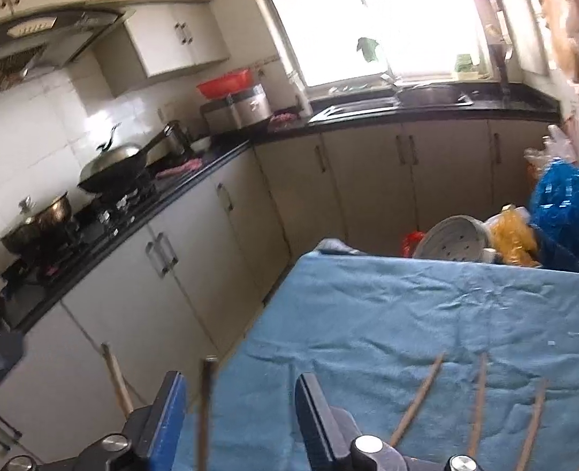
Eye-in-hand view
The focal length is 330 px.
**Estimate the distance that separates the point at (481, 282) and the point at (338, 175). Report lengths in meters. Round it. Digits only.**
1.1

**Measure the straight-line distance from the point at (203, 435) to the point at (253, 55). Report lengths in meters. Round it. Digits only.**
2.1

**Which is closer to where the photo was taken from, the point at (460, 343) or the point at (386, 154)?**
point at (460, 343)

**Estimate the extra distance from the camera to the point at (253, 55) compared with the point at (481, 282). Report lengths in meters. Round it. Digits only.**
1.4

